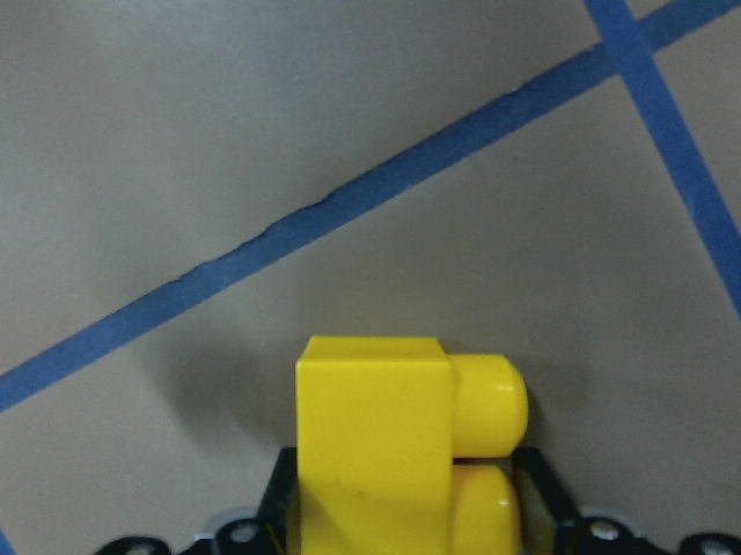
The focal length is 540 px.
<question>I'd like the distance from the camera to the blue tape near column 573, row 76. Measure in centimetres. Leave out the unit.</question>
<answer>15.0</answer>
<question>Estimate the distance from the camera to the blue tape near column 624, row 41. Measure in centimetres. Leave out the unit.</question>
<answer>14.9</answer>
